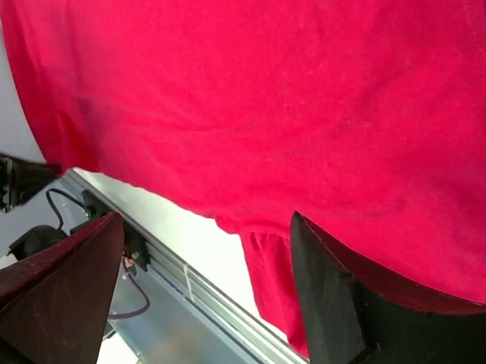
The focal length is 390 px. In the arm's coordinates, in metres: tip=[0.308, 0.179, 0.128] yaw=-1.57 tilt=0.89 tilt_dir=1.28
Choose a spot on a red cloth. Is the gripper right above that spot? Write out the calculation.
Red cloth: at (338, 79)
Spot straight below the gripper: (373, 124)
Offset right in the image: about -0.024 m
Offset up in the image: about 0.017 m
Image right, in the arm's axes = (cos(yaw), sin(yaw)) = (cos(-1.57), sin(-1.57)) = (0.001, -1.000)
Image up, in the arm's axes = (-sin(yaw), cos(yaw)) = (1.000, 0.001)
Move = offset right * image right + offset up * image up = -0.024 * (0.001, -1.000) + 0.017 * (1.000, 0.001) = (0.017, 0.024) m
New position = tip + move = (0.308, 0.179) + (0.017, 0.024) = (0.325, 0.203) m
Distance to move = sqrt(0.017^2 + 0.024^2) = 0.029 m
Lined up (within 0.02 m)? 0.029 >= 0.02, so no
